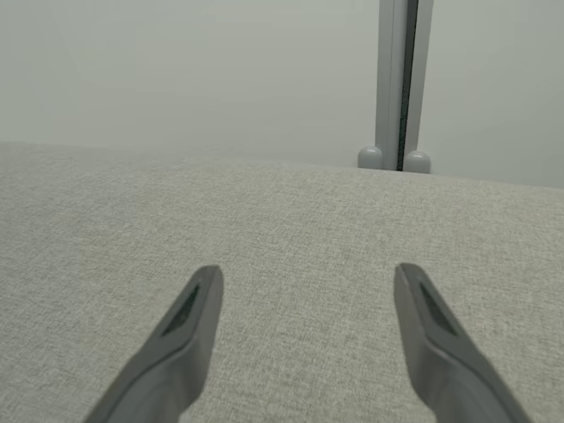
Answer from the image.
Can you tell how far point 532,329 is from the camera, in centimeters? 17.6 cm
What's nearer the camera in this picture, point 443,104 or point 561,294? point 561,294
Say the depth of point 536,244. Use centimeters. 23.4 cm
depth from camera for point 362,83
Use centimeters. 64.1 cm
